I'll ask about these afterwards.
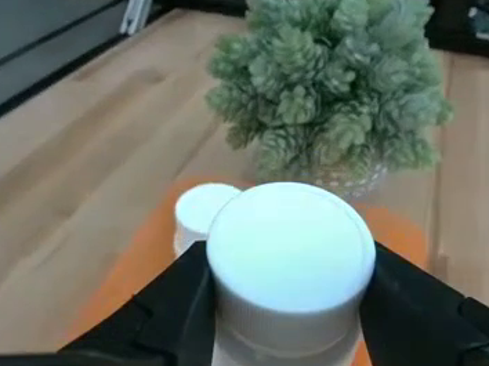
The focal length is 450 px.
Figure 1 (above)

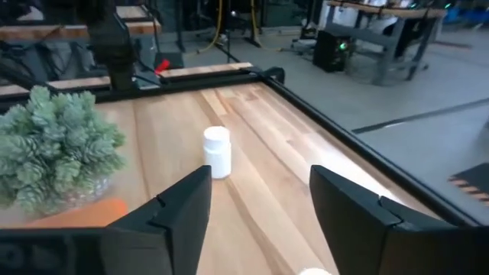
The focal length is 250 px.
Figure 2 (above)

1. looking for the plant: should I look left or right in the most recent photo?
left
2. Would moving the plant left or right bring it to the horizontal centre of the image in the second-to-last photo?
left
